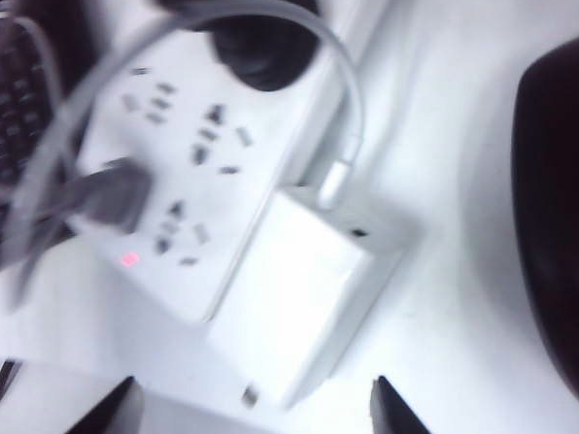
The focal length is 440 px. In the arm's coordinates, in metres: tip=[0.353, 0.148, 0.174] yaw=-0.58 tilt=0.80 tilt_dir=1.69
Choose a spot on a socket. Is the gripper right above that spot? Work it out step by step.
Socket: at (190, 175)
Going straight down, the gripper lands at: (398, 320)
Error right in the picture ≈ -0.071 m
Error up in the picture ≈ 0.053 m
Picture right, in the arm's axes = (cos(yaw), sin(yaw)) = (cos(-0.58), sin(-0.58)) = (0.836, -0.548)
Picture up, in the arm's axes = (-sin(yaw), cos(yaw)) = (0.548, 0.836)
Move = error right * picture right + error up * picture up = -0.071 * (0.836, -0.548) + 0.053 * (0.548, 0.836) = (-0.030, 0.083) m
Goal = tip + move = (0.353, 0.148) + (-0.030, 0.083) = (0.323, 0.231) m
Length of the move = sqrt((-0.030)^2 + 0.083^2) = 0.088 m
Lined up (within 0.02 m)? 0.088 >= 0.02, so no
